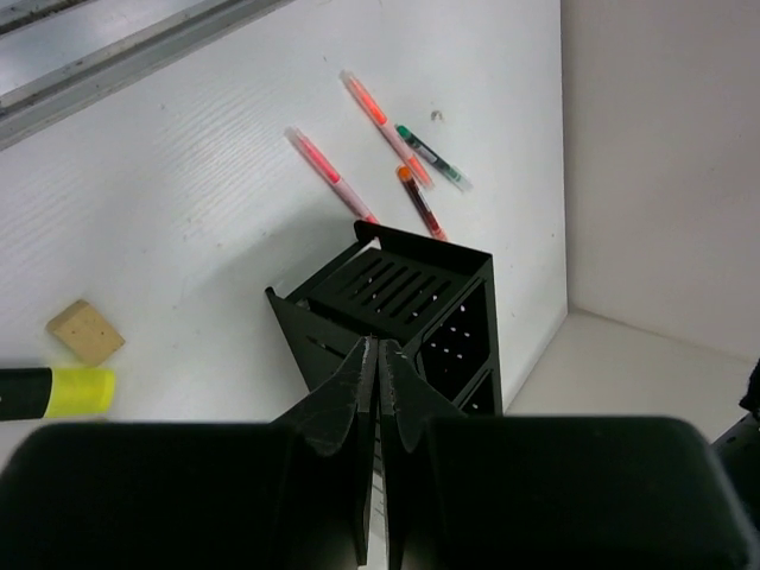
Physically, the beige eraser located at [80, 327] is about three centimetres in length.
The camera is separated from the beige eraser located at [80, 327] by twenty-five centimetres.
Measured from the camera, the pink-red pen located at [302, 143] is thirty-three centimetres away.
The distance between the lens and the yellow-capped highlighter located at [32, 392] is twenty-three centimetres.
